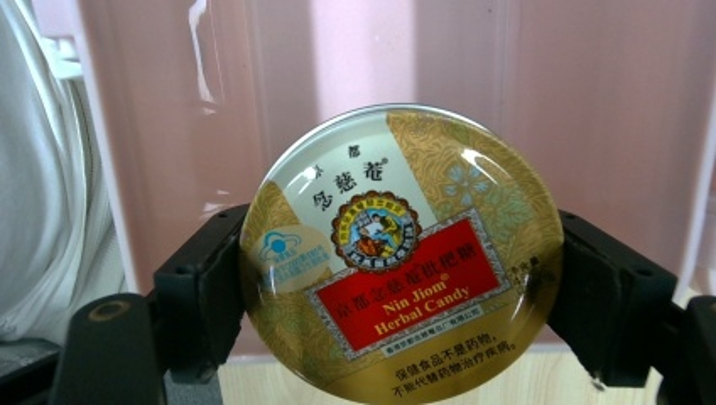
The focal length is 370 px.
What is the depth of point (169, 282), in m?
0.062
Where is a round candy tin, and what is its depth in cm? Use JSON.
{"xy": [401, 233], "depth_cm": 6.7}
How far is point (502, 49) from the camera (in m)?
0.200
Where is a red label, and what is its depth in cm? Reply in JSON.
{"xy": [377, 302], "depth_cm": 7.1}
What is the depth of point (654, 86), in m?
0.210
